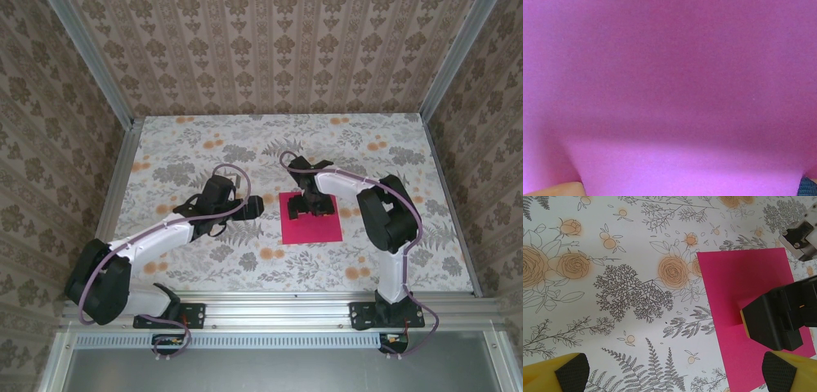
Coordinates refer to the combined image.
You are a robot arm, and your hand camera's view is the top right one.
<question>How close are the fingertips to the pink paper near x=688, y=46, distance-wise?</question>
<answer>About 5.7 centimeters from the pink paper near x=688, y=46.</answer>
